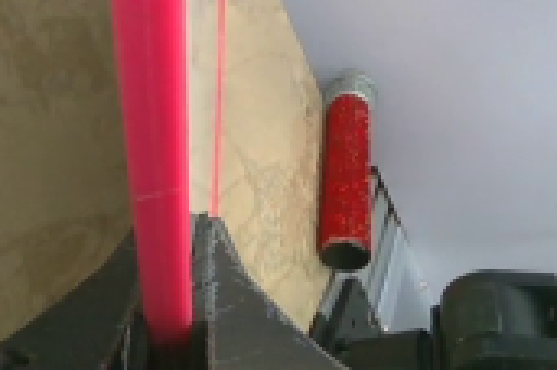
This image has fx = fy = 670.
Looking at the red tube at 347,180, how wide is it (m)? about 0.043 meters
